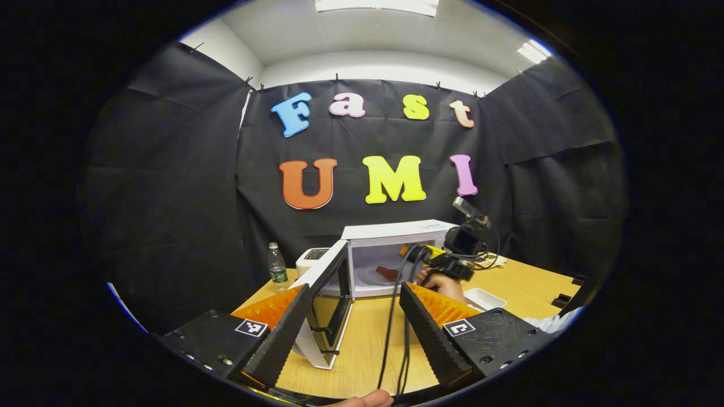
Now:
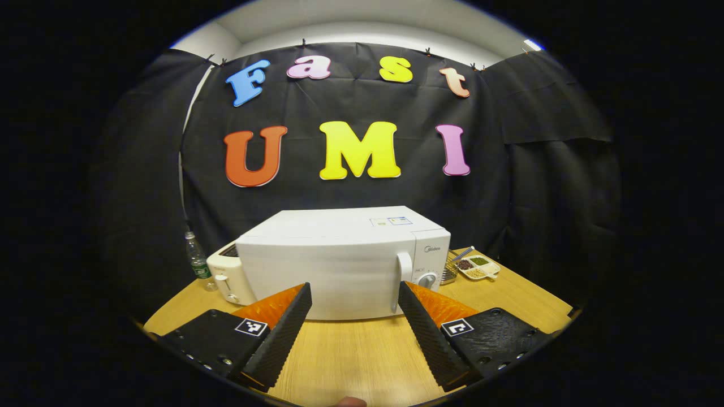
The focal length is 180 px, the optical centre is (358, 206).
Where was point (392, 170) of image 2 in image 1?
[419, 194]
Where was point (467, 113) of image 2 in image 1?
[473, 142]
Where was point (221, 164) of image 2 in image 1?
[278, 188]
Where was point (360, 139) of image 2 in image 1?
[394, 170]
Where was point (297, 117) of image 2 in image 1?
[343, 151]
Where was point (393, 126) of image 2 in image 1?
[418, 159]
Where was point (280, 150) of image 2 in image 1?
[332, 179]
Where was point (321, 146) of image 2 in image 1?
[365, 177]
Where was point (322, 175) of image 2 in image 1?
[368, 200]
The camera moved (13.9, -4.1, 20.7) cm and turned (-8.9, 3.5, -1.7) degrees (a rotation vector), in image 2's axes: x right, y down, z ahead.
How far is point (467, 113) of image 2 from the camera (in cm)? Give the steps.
Match in image 1: (473, 142)
Lens distortion: too large to triangulate
Estimated depth ≈ 72.2 cm
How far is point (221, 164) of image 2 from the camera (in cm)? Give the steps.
Match in image 1: (278, 188)
Lens distortion: too large to triangulate
Estimated depth ≈ 61.3 cm
